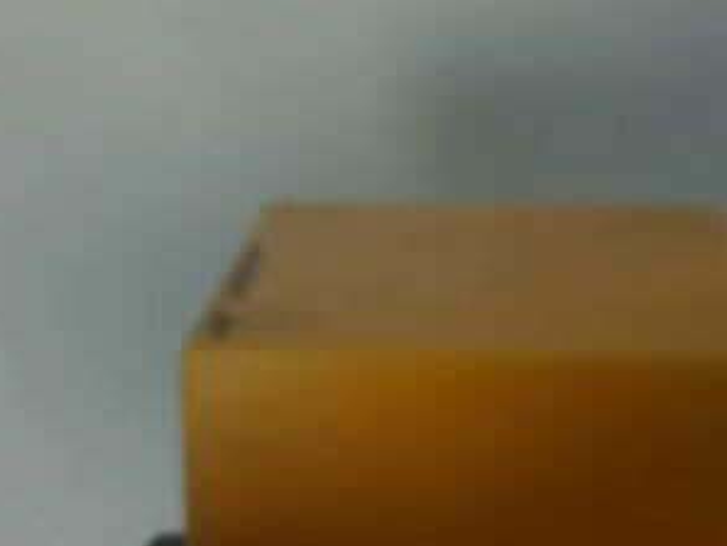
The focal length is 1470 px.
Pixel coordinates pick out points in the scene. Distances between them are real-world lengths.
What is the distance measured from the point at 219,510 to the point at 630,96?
0.288ft

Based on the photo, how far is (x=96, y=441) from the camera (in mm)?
193

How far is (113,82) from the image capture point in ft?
0.554

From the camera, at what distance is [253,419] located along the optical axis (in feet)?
0.317

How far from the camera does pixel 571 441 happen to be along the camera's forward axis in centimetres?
9.6

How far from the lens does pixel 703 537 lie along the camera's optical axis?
9.7cm

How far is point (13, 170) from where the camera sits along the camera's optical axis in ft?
0.573

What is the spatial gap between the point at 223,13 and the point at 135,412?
55mm

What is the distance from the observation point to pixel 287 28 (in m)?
0.165

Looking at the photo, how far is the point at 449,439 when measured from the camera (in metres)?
0.096

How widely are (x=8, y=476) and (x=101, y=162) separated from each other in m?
0.048

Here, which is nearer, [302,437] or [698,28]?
[302,437]

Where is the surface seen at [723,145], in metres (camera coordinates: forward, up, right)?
(0.170, 0.015, 0.042)

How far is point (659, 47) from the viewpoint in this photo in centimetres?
16.5

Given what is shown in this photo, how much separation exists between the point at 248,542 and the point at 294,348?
14 mm

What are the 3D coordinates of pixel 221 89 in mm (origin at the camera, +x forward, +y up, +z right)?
(169, 21, -16)

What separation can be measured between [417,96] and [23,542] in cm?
8.3

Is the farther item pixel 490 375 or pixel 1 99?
pixel 1 99

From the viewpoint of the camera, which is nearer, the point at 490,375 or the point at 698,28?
the point at 490,375

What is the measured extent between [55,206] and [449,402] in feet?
0.305

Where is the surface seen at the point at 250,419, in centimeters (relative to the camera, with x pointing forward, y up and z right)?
(9.7, -1.0, -0.7)
